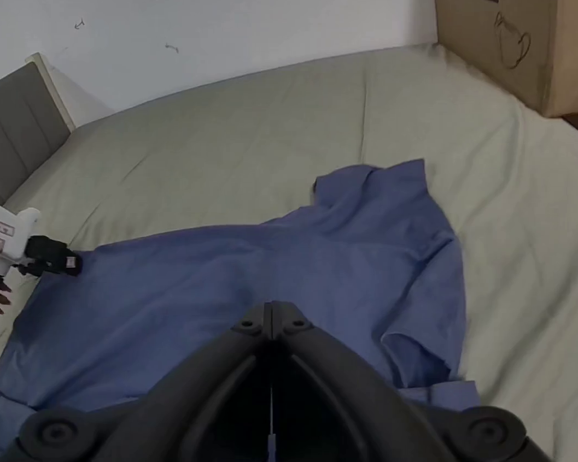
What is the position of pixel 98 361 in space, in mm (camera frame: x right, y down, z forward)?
(-214, 161, 300)

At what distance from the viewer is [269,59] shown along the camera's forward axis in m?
0.940

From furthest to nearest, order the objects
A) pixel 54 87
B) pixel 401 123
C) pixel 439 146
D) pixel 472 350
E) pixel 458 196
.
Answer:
pixel 54 87 > pixel 401 123 > pixel 439 146 > pixel 458 196 > pixel 472 350

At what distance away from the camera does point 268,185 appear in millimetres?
479

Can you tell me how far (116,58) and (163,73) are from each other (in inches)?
8.09

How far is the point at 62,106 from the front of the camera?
1.007 metres

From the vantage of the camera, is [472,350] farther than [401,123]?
No

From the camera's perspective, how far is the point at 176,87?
1007 millimetres

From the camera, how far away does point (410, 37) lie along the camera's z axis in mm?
867

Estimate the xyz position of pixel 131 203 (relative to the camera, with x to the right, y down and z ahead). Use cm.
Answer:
(-29.2, -4.4, 52.8)

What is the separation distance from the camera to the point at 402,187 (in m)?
0.390

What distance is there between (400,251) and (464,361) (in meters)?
0.137

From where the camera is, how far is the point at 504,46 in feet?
1.678

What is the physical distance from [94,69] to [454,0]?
1288 mm

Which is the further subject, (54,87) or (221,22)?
(54,87)

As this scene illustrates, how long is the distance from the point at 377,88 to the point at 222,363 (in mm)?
727

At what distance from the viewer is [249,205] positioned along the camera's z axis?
1.494ft

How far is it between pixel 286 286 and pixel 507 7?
2.335 ft

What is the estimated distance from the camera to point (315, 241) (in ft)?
1.210

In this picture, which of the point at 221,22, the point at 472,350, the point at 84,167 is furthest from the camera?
the point at 221,22

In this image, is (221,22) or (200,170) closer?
(200,170)

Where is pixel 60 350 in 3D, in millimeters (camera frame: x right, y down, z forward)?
(-289, 170, 317)

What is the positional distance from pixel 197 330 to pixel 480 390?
28.3cm
